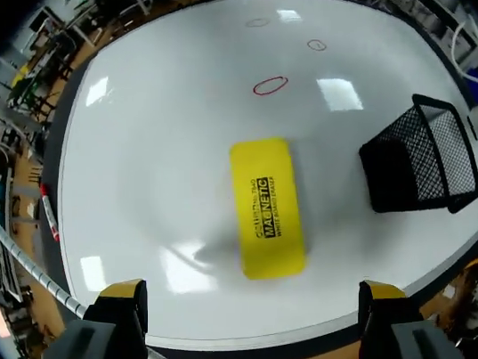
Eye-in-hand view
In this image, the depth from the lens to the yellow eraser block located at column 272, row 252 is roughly 13.9 centimeters.
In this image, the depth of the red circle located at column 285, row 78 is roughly 18.0 centimeters.
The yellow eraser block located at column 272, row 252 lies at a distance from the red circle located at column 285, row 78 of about 18.7 centimeters.
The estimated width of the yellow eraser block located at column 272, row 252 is 4.7 centimeters.
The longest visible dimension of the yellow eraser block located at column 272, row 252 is 11.0 centimeters.
